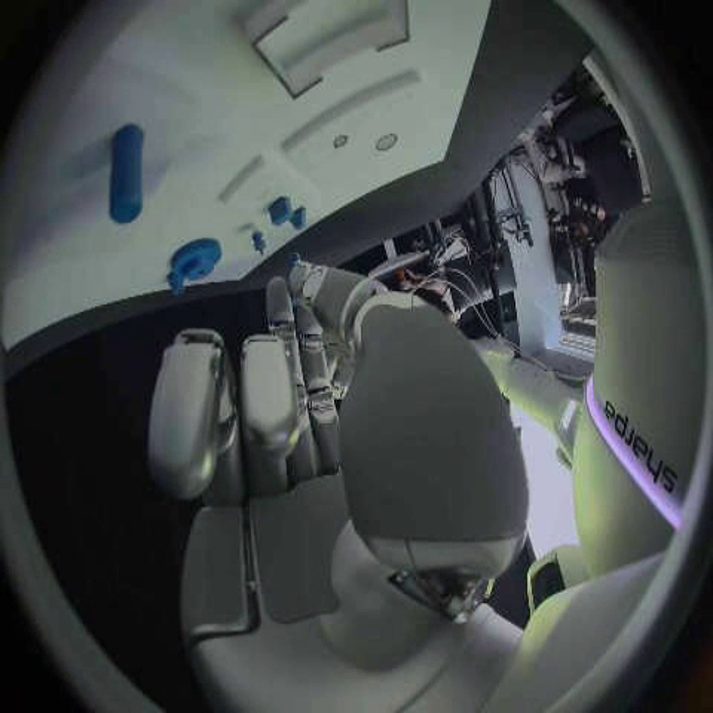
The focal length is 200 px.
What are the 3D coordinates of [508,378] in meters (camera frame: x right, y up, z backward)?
(0.385, -0.044, -0.397)

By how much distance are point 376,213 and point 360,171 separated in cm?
17.3

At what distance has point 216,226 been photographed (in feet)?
0.536

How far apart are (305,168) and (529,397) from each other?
53.3 centimetres

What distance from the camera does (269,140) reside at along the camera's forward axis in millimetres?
104

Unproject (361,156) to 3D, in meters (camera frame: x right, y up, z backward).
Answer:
(0.011, 0.156, -0.159)

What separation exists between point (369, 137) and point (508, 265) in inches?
58.48

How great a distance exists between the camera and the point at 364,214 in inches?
13.08

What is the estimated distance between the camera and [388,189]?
0.853 feet

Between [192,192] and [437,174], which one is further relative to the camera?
[437,174]

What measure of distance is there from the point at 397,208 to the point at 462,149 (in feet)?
0.579

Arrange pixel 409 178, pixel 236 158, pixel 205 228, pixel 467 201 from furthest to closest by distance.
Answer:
pixel 467 201 → pixel 409 178 → pixel 205 228 → pixel 236 158

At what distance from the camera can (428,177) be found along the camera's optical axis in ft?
0.844

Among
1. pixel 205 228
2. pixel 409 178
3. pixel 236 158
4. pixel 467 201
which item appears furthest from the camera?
pixel 467 201

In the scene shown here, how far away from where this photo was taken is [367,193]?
25.3 cm

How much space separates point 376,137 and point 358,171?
0.051 metres

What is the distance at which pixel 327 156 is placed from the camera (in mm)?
143

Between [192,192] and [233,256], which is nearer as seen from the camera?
[192,192]

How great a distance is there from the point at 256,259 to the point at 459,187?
0.423 meters

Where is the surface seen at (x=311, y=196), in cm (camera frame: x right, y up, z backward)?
(-4.5, 14.5, -19.9)

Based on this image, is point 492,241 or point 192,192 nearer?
point 192,192

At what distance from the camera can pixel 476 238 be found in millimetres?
497

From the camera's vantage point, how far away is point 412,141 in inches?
6.26
